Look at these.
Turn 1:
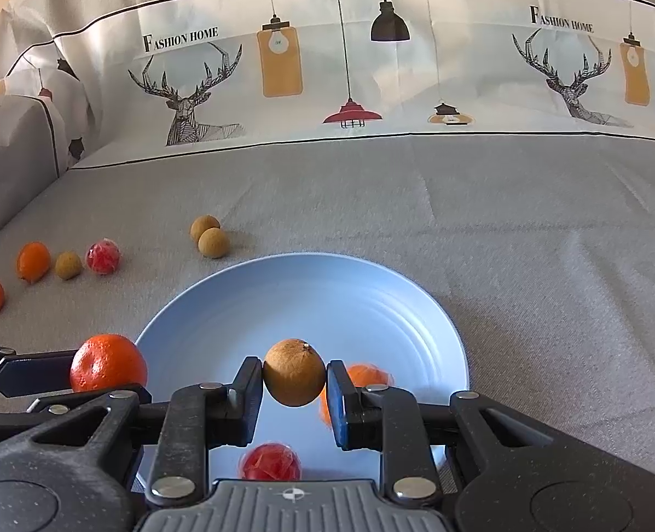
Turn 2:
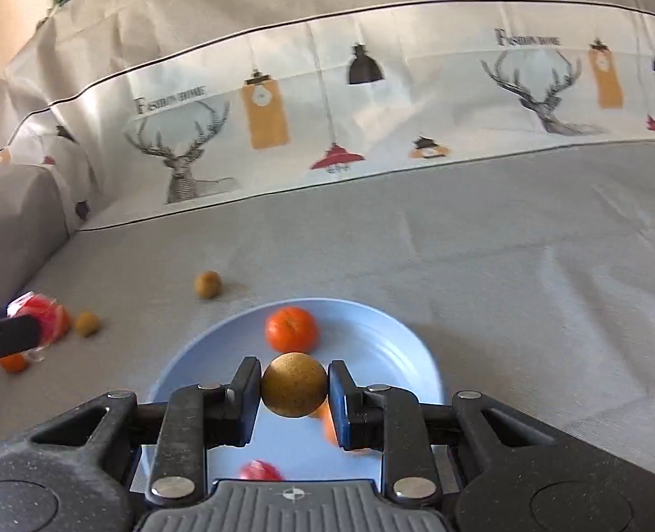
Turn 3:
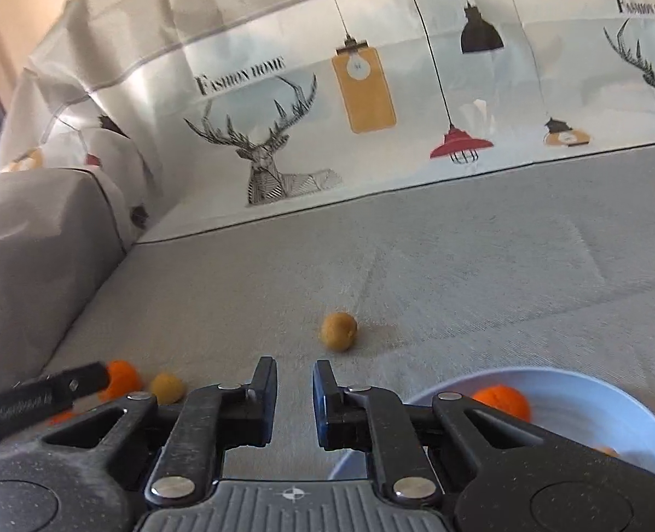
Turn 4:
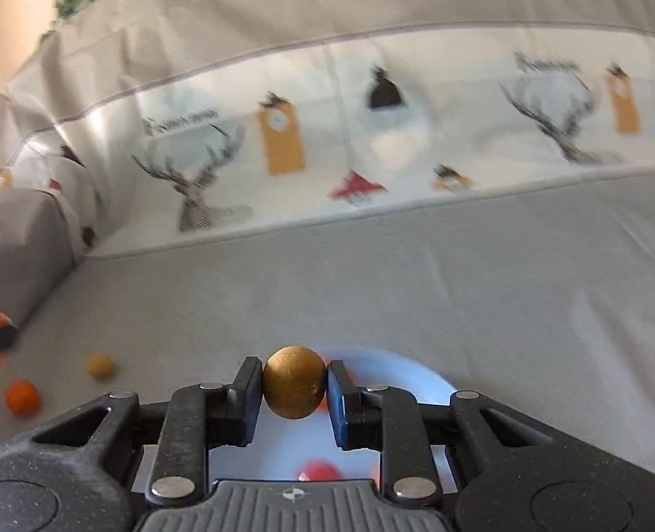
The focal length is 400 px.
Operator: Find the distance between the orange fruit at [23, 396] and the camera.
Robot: It's 0.311 meters away.
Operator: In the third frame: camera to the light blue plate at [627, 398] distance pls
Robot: Somewhere near 0.167 meters.
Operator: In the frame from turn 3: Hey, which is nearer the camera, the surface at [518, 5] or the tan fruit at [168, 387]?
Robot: The tan fruit at [168, 387] is nearer the lens.
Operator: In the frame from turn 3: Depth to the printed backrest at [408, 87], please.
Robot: Roughly 0.488 meters.
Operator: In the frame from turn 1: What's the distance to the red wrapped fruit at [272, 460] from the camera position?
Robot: It's roughly 0.172 meters from the lens.
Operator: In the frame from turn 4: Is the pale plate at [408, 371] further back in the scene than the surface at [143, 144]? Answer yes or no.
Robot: no
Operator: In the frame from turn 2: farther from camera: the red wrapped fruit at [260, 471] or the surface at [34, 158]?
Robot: Probably the surface at [34, 158].
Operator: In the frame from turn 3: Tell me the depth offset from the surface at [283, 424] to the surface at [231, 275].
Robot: 0.150 meters farther.
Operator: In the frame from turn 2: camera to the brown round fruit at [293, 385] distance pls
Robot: Roughly 0.127 meters from the viewpoint.
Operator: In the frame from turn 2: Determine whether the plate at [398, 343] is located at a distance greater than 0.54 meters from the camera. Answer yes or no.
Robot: no
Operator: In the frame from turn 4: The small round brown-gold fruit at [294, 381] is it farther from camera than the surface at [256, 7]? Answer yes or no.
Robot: no
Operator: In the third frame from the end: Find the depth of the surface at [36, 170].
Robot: It's 0.485 meters away.
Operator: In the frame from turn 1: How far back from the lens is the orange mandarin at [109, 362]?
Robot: 0.157 meters.
